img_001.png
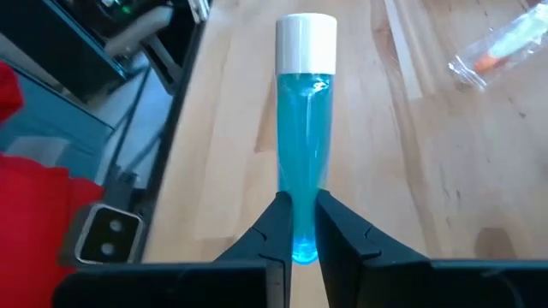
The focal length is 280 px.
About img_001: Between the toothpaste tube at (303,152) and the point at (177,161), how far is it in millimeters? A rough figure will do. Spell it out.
Two hundred three millimetres
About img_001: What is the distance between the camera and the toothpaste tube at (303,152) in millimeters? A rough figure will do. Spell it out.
One hundred millimetres
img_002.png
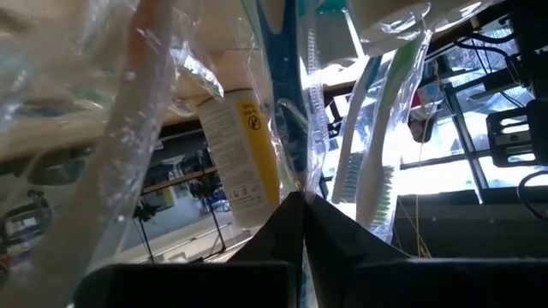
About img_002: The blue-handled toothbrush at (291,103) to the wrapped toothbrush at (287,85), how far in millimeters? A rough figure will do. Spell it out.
Six millimetres
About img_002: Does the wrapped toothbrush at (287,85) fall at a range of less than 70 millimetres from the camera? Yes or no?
No
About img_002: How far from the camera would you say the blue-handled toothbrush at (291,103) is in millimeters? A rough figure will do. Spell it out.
Ninety-six millimetres
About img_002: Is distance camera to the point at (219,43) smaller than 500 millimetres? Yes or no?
Yes
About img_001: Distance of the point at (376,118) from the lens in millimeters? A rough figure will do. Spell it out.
One hundred ninety-nine millimetres
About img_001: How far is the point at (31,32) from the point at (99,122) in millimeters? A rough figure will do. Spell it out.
Eight hundred forty-three millimetres
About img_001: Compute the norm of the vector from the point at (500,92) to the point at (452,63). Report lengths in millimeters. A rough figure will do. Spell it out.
Thirty-eight millimetres
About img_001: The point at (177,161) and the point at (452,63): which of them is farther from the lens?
The point at (177,161)
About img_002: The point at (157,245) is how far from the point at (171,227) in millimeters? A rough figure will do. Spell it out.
Two hundred seventy-three millimetres
